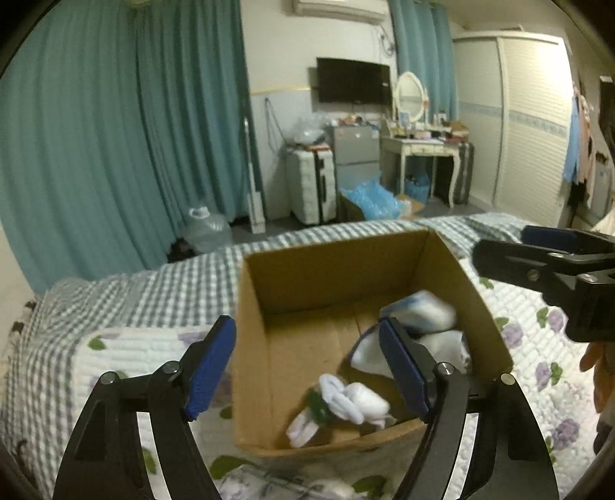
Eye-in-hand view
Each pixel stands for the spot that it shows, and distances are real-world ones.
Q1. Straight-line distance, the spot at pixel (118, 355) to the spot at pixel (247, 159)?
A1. Approx. 1901 millimetres

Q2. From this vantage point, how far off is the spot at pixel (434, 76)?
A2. Approx. 1583 millimetres

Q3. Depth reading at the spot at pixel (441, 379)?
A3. Approx. 65 millimetres

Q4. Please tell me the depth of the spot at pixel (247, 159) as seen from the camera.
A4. Approx. 1836 millimetres

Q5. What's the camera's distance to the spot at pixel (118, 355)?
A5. Approx. 209 millimetres

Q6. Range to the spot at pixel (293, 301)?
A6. Approx. 288 millimetres

